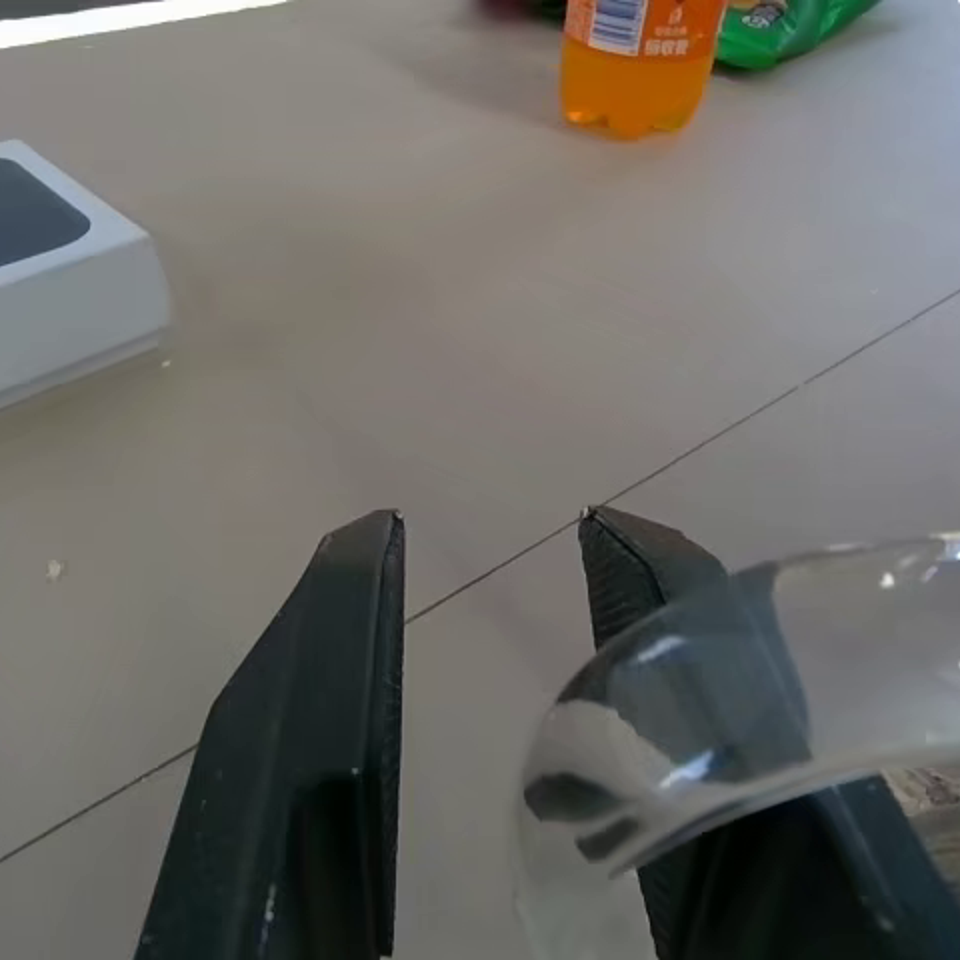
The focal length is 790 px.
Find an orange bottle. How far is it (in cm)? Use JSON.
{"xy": [639, 55], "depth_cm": 29.6}
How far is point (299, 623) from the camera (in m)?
0.074
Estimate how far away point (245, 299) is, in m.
0.227
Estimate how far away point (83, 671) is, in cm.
14.0
